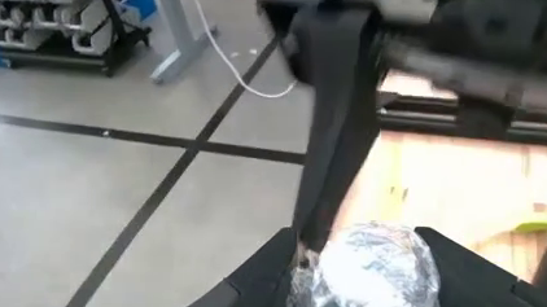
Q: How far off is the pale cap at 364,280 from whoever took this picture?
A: approximately 81 millimetres
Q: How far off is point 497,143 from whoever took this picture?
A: approximately 599 millimetres
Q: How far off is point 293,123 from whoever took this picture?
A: approximately 2160 millimetres
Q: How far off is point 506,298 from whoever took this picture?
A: approximately 62 millimetres
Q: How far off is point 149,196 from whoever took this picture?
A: approximately 1935 millimetres
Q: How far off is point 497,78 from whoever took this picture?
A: approximately 140 millimetres
